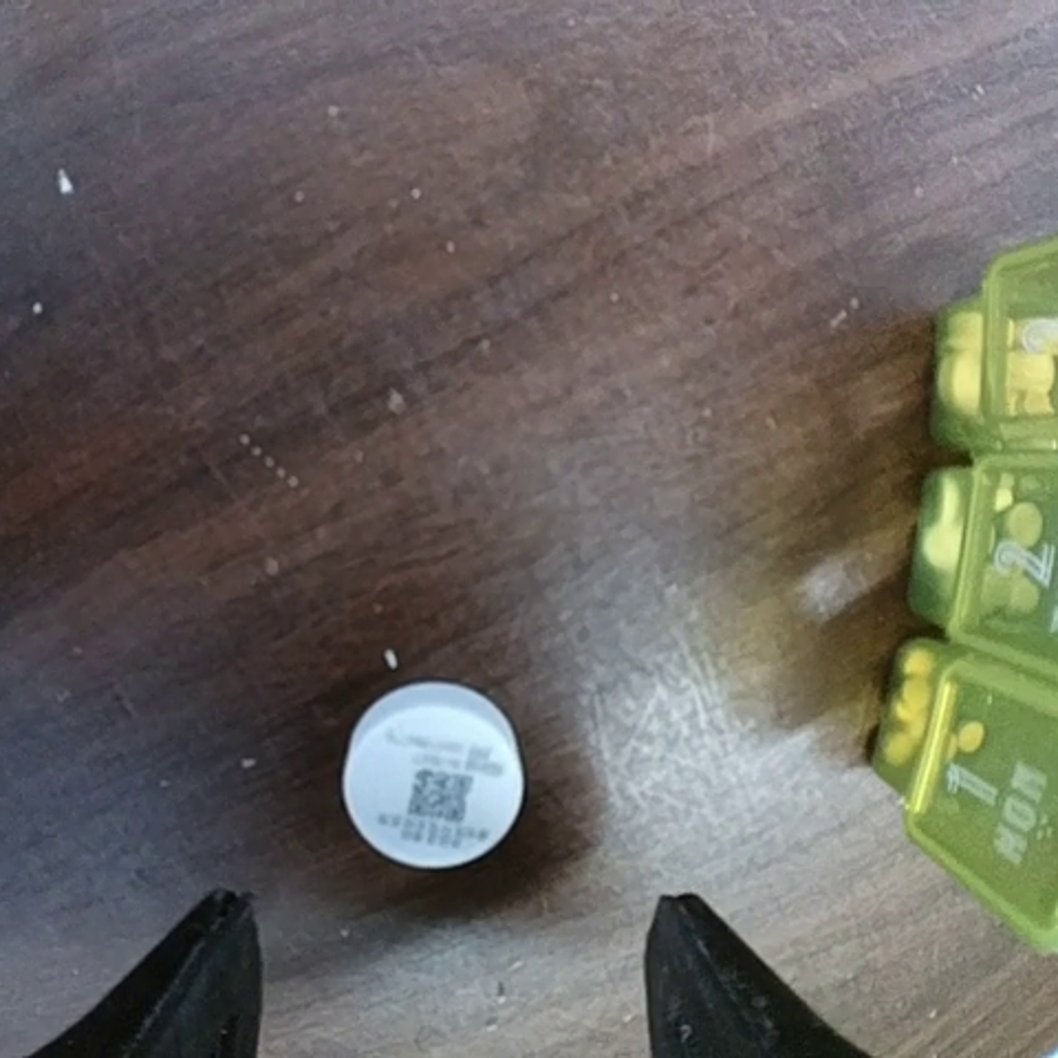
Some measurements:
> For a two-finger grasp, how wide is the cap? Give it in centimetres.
2.5cm
